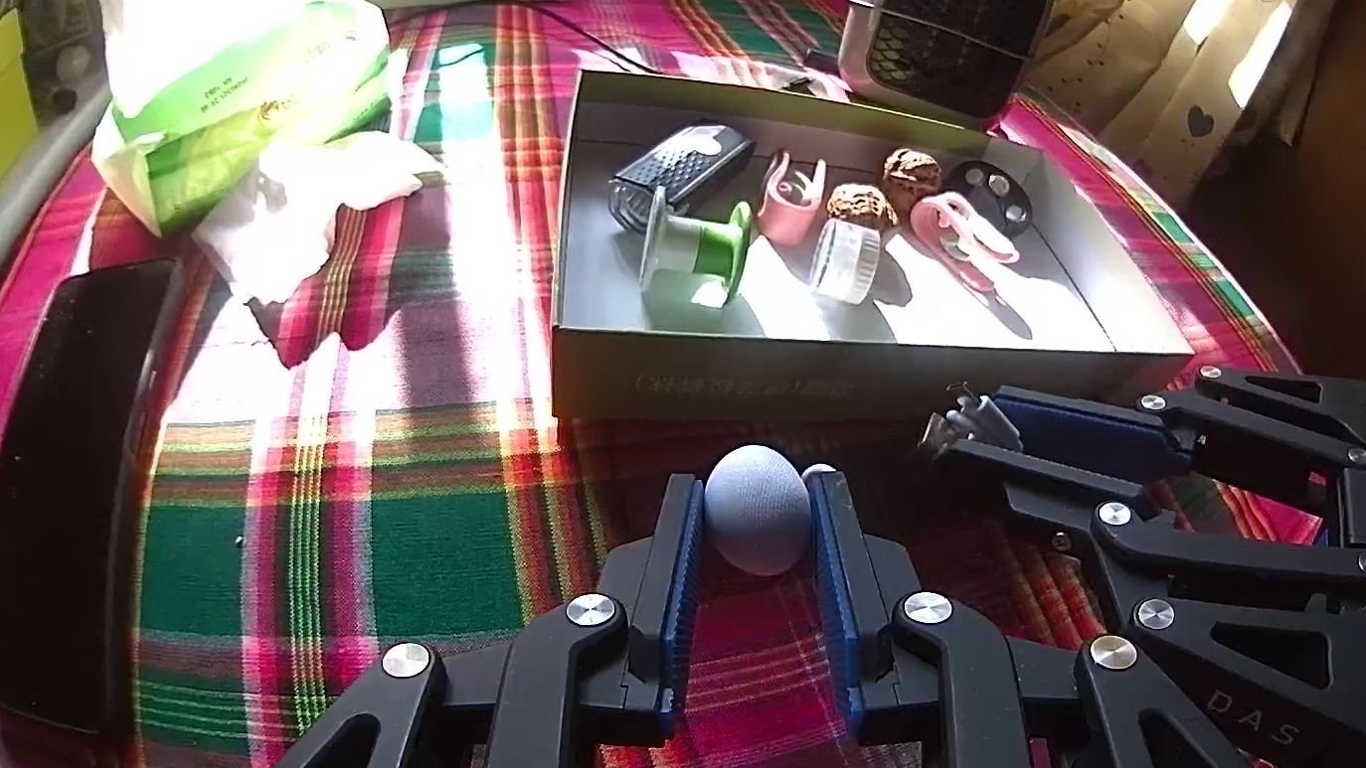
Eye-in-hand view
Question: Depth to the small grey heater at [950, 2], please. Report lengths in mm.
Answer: 299 millimetres

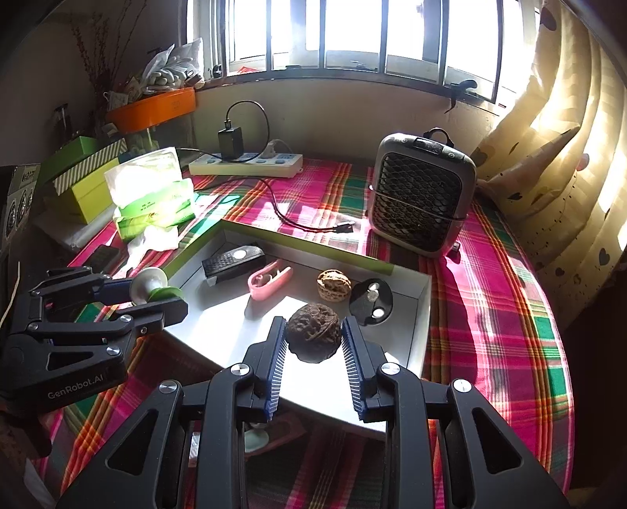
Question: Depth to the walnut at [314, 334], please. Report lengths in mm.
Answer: 104 millimetres

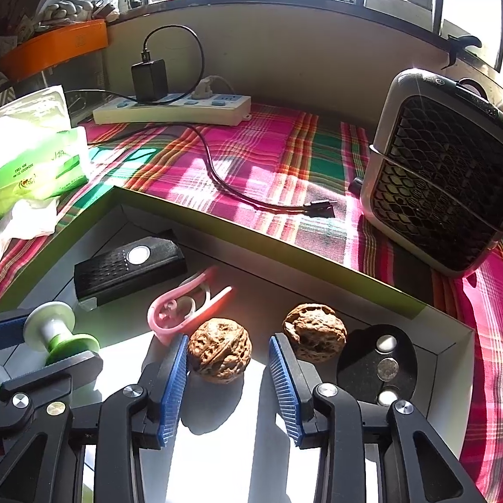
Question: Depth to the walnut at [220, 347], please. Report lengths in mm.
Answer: 108 millimetres

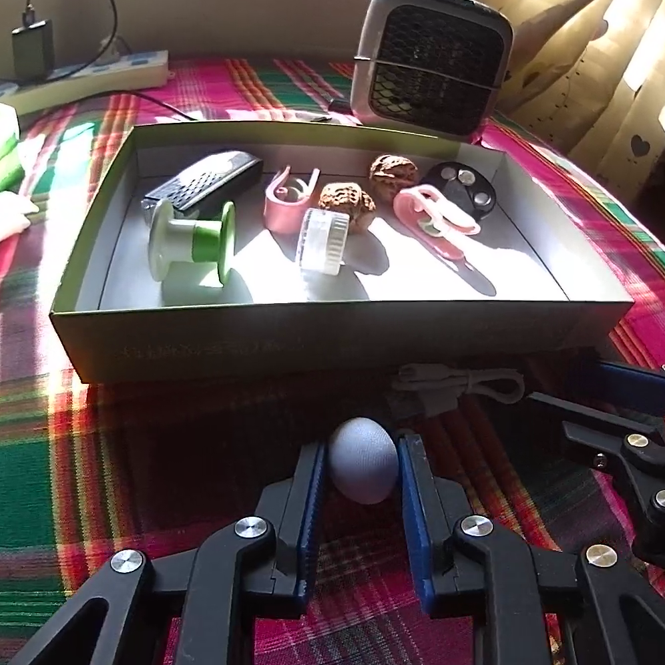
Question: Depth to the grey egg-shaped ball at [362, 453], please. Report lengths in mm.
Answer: 108 millimetres

